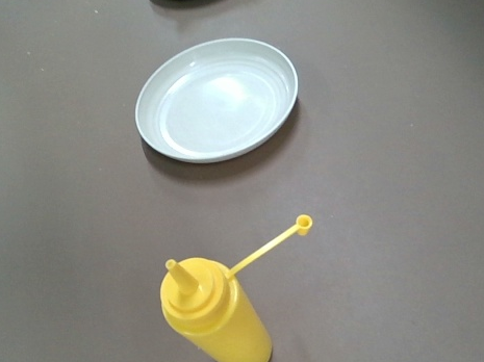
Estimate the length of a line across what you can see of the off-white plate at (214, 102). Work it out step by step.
Actual size ≈ 19.7 cm
Edges: (137, 127), (295, 74)
Apparent size = √((295 - 137)² + (127 - 74)²) = 167 px
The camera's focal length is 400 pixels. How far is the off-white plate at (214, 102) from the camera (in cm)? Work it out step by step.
Depth = focal length · actual size / apparent size = 400 · 19.7 / 167 = 47.2 cm
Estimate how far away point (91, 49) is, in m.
0.617
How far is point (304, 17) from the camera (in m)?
0.555
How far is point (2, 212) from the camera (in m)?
0.490
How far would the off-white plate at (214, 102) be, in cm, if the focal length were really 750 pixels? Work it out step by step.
Depth = focal length · actual size / apparent size = 750 · 19.7 / 167 = 88.5 cm
